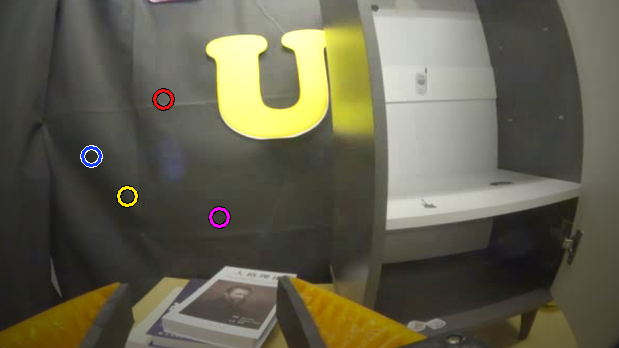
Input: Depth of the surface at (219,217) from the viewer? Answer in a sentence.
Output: From where the picture was taken, the surface at (219,217) is about 897mm away.
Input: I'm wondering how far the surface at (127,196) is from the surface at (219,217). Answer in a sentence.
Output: Between the surface at (219,217) and the surface at (127,196), the distance is 281mm.
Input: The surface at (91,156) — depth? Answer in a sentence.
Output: Relative to the camera, the surface at (91,156) sits at a depth of 820mm.
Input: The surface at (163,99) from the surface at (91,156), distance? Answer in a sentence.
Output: Going straight from the surface at (163,99) to the surface at (91,156) covers 294mm.
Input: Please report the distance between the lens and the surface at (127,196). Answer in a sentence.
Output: The camera's distance to the surface at (127,196) comes out to 862mm.
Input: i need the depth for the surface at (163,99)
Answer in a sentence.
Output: From the lens, the surface at (163,99) is about 843mm away.
